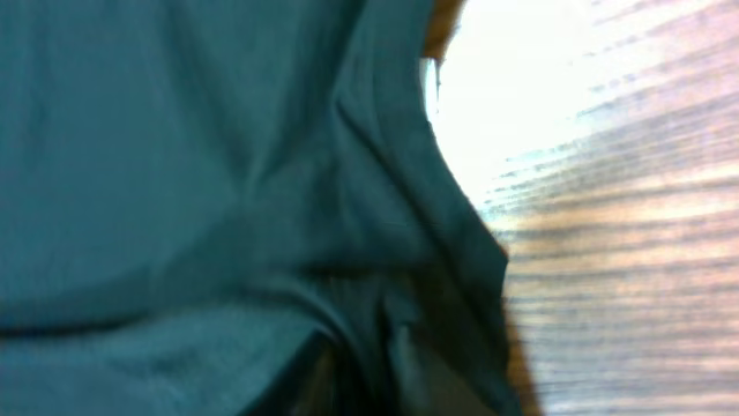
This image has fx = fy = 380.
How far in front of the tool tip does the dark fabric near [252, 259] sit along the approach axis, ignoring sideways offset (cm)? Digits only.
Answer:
9.2
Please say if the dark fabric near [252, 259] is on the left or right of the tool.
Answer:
left
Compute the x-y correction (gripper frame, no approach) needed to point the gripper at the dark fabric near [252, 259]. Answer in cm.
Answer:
5.9 left; 3.4 down
